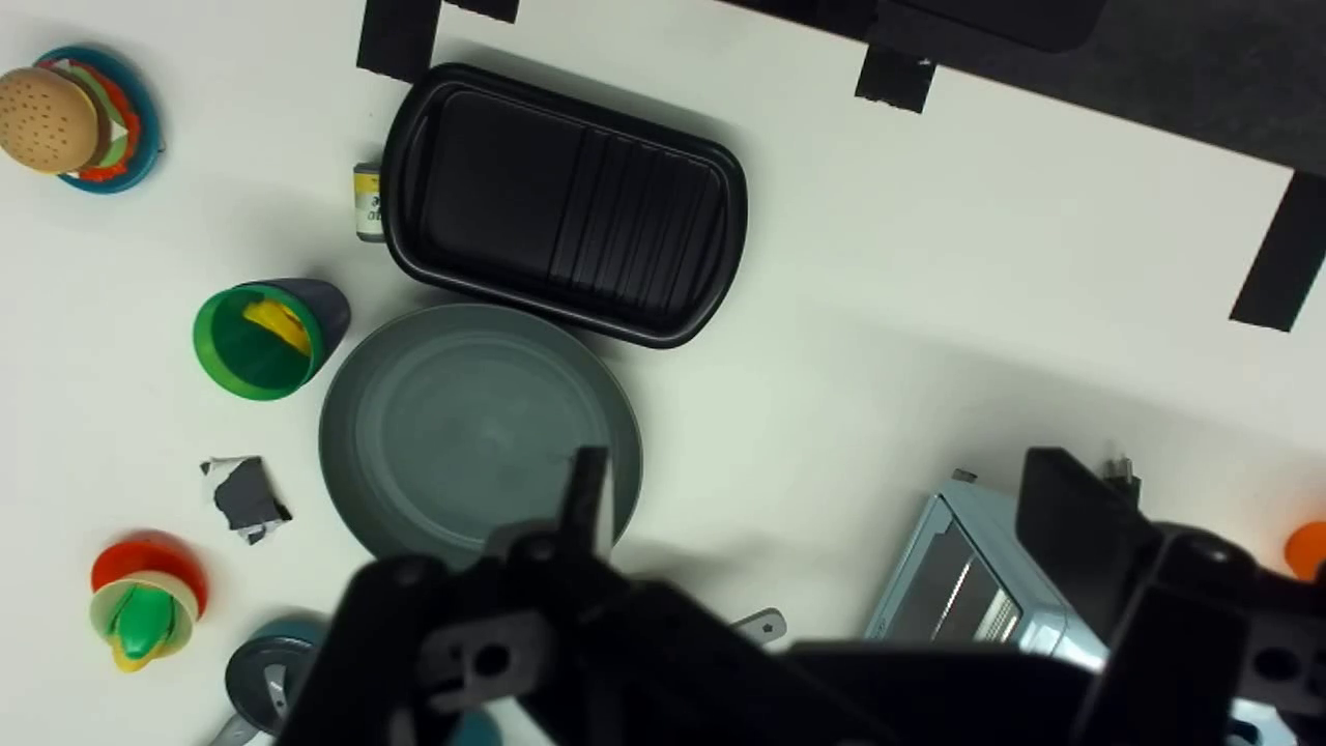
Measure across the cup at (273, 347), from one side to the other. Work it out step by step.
Actual size ≈ 8.3 cm
Edge pixels: (265, 279), (280, 397)
Apparent size = sqrt((280 - 265)^2 + (397 - 279)^2) = 119 px
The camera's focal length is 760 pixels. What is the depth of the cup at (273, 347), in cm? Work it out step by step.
Depth = focal length * actual size / apparent size = 760 * 8.3 / 119 = 53.0 cm
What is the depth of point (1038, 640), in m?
0.467
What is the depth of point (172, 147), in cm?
55.1
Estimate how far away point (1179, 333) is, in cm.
60.1
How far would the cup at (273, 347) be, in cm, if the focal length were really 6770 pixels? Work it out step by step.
Depth = focal length * actual size / apparent size = 6770 * 8.3 / 119 = 472.2 cm
